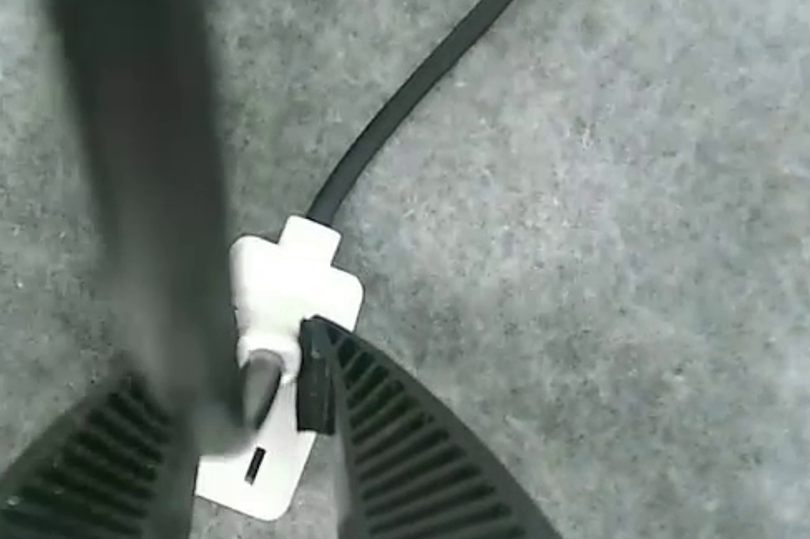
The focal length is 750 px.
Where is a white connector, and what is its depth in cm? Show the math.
Position in the image: (291, 289)
Endpoints: (260, 518), (305, 219)
Apparent size = √((305 - 260)² + (518 - 219)²) = 302 px
Real size ≈ 5.7 cm
Depth = focal length · real size / apparent size = 750 · 5.7 / 302 = 14.2 cm
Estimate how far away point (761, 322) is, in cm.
16.2
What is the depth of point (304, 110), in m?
0.159
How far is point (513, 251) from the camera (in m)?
0.160
